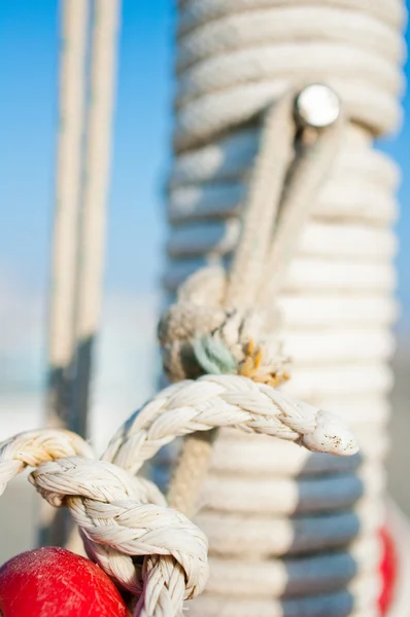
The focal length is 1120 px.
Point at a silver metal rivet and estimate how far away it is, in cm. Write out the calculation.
Location: (317, 106)
Opposite edges: (296, 109), (339, 102)
Apparent size = √((339 - 296)² + (109 - 102)²) = 44 px
Real size ≈ 2.3 cm
Depth = focal length · real size / apparent size = 1120 · 2.3 / 44 = 58.5 cm
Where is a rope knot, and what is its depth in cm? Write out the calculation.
Location: (217, 335)
Opposite edges: (168, 310), (287, 371)
Apparent size = √((287 - 168)² + (371 - 310)²) = 134 px
Real size ≈ 6.5 cm
Depth = focal length · real size / apparent size = 1120 · 6.5 / 134 = 54.3 cm
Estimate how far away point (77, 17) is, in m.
0.680
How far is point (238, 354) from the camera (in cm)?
52.6
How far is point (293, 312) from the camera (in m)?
0.627
